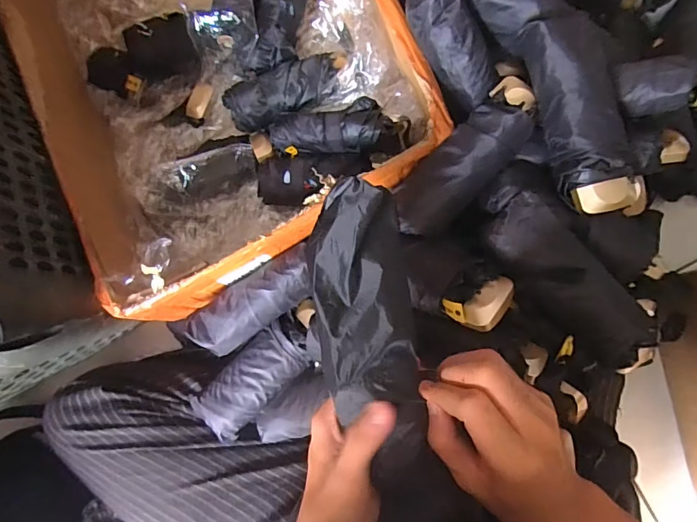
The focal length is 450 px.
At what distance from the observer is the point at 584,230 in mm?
382

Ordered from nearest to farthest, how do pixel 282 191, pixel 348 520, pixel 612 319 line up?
1. pixel 348 520
2. pixel 612 319
3. pixel 282 191

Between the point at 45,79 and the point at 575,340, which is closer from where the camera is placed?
the point at 575,340

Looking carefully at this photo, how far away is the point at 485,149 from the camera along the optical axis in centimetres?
38.3

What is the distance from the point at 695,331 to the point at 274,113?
1.784 feet

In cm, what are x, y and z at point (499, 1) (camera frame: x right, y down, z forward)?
(13.5, -23.2, 39.7)

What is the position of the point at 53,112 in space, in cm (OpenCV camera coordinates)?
(-32.8, -16.5, 49.5)

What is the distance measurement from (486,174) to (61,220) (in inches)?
16.31

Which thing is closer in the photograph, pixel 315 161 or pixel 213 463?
pixel 213 463

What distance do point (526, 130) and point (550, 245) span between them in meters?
0.106

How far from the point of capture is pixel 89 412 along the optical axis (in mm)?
486

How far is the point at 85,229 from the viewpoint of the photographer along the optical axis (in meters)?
0.451

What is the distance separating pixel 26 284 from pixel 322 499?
0.308 metres

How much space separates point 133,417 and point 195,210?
0.847 ft

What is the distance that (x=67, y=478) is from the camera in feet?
1.658

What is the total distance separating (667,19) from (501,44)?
0.846ft

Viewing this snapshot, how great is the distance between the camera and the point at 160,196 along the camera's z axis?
1.843ft

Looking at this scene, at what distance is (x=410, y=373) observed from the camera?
10.75 inches

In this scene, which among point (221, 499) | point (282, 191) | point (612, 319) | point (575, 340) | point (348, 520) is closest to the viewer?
point (348, 520)

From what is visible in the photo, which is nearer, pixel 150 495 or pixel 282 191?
pixel 150 495

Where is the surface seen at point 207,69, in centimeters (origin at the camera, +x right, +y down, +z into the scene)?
(-18.4, -25.0, 58.1)

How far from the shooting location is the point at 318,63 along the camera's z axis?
22.61 inches

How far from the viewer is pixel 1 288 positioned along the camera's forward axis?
1.165 feet
